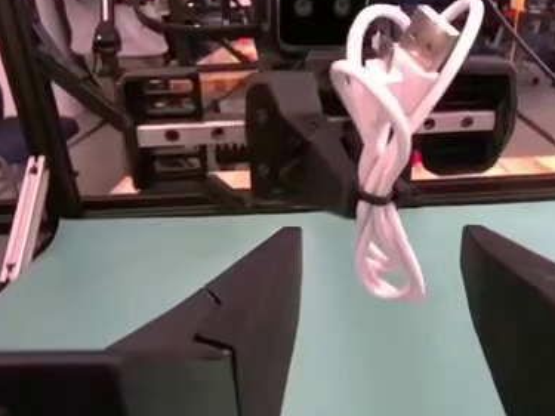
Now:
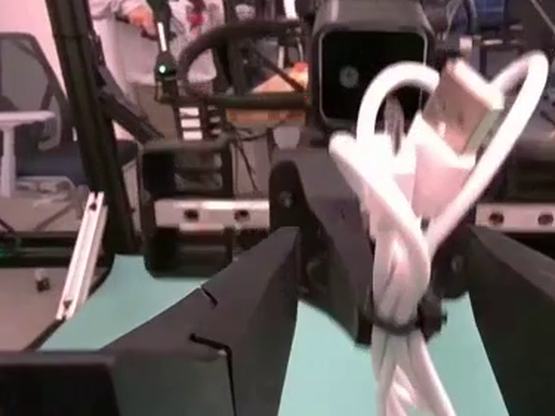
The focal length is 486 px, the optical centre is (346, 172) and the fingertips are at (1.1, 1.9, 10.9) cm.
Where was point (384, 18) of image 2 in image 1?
out of view
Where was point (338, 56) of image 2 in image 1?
out of view
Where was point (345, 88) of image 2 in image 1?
[300, 16]
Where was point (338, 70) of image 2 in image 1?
[293, 0]
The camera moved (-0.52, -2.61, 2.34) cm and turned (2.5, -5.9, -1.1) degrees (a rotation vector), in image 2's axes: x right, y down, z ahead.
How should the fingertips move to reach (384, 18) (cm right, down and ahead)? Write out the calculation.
Same point in image 1: out of view, so can't triangulate
Depth ≈ 18.8 cm
Right of the camera = (x - centre x) · depth / focal length = (384 - 346) · 18.8 / 486 = 1.5 cm
Down from the camera = (y - centre y) · depth / focal length = (18 - 172) · 18.8 / 486 = -6.0 cm
Offset = (right, down, depth) - fingertips = (1.5, -6.0, 18.8) - (1.1, 1.9, 10.9) = (0.4, -7.9, 7.9) cm
Is that point where the fingertips would close? no
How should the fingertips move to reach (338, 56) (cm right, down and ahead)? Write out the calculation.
Same point in image 1: out of view, so can't triangulate
Depth ≈ 19.2 cm
Right of the camera = (x - centre x) · depth / focal length = (338 - 346) · 19.2 / 486 = -0.3 cm
Down from the camera = (y - centre y) · depth / focal length = (56 - 172) · 19.2 / 486 = -4.6 cm
Offset = (right, down, depth) - fingertips = (-0.3, -4.6, 19.2) - (1.1, 1.9, 10.9) = (-1.4, -6.5, 8.3) cm
Is that point where the fingertips would close? no
